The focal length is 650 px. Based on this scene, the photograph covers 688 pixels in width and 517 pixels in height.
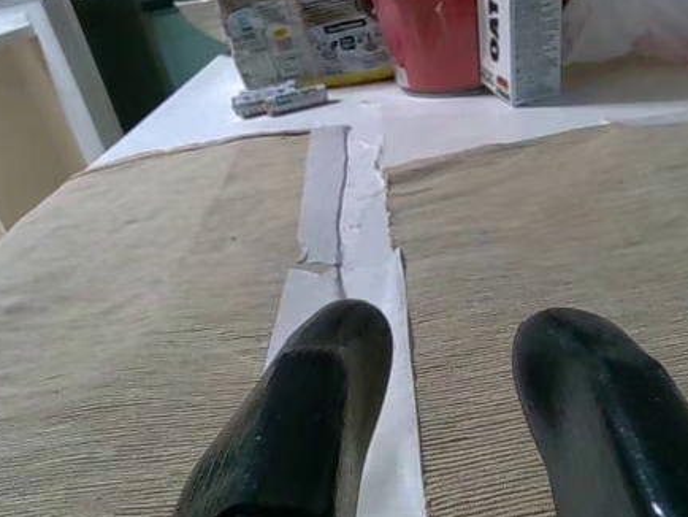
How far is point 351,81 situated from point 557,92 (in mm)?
187

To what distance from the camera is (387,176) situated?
0.322 m

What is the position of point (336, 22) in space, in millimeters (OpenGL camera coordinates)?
(-5, 178, -492)

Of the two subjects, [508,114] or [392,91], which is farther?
[392,91]

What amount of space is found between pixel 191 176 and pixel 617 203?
0.244 m

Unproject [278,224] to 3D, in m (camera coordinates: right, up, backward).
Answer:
(-0.030, 0.015, -0.299)

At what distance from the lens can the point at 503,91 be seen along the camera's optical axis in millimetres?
388

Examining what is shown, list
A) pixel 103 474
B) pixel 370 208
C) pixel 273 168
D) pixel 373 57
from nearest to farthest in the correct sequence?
pixel 103 474, pixel 370 208, pixel 273 168, pixel 373 57

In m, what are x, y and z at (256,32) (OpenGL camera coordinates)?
(-0.069, 0.178, -0.518)

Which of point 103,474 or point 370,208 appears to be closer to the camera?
point 103,474

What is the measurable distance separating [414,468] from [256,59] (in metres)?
0.443

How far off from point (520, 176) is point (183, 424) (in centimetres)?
18.2

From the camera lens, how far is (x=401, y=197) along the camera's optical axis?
296 mm

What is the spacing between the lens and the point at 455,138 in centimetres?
35.3

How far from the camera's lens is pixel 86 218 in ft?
1.183

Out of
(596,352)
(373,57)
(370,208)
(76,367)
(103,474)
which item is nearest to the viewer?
(596,352)

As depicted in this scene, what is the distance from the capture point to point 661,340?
16.8cm

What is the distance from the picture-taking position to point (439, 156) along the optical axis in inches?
12.98

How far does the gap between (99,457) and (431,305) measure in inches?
4.26

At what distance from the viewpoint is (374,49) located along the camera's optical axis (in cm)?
49.4

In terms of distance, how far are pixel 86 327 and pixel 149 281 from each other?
0.034m

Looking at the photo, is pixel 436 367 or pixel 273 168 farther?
pixel 273 168

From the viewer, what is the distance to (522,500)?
135 mm
